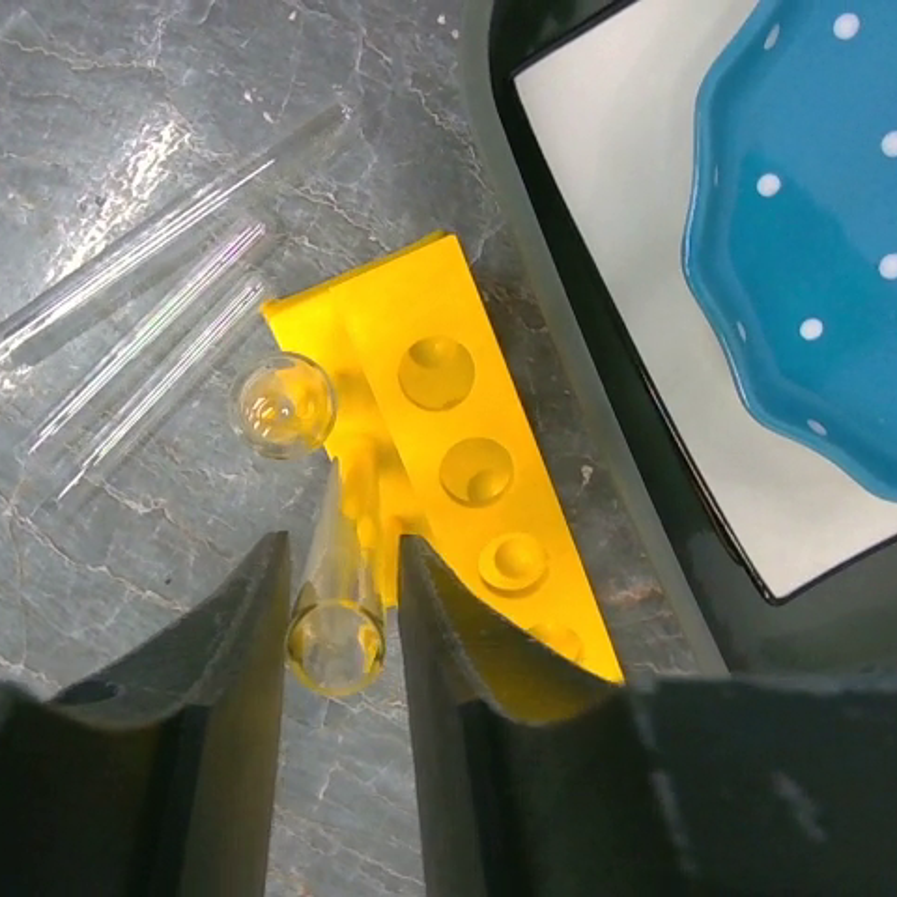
Question: Side of the tray near <819, 260> with respect to the end effector: left or right?
Answer: right

Question: Question for the scene: gripper goes 5cm ahead in its facing direction — is the tray near <819, 260> still beyond it?
Answer: Yes.

